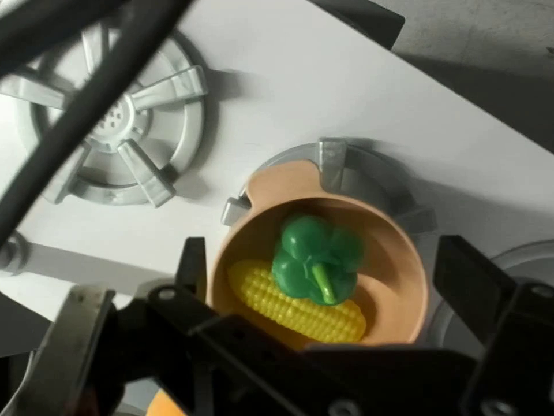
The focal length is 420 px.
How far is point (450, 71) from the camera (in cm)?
108.8
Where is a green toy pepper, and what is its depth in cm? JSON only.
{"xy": [318, 259], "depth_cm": 21.1}
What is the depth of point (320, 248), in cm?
21.1
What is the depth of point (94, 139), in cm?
28.8
